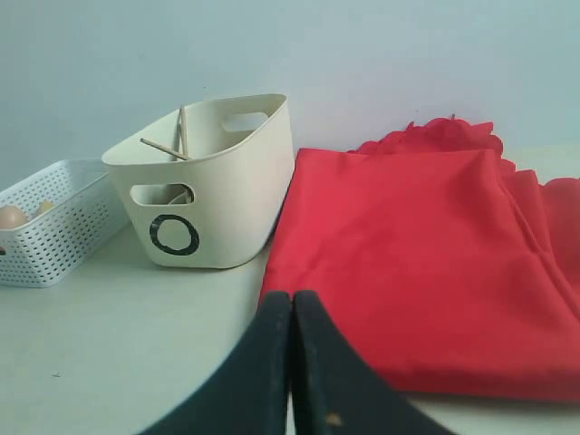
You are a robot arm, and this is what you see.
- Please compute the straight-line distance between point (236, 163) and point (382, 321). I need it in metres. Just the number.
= 0.219
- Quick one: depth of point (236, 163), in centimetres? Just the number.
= 47.9
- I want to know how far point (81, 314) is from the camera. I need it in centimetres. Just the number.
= 51.0
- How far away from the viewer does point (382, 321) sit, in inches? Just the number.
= 15.2
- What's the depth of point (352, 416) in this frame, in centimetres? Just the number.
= 6.5
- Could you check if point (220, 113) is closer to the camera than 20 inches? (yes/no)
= No
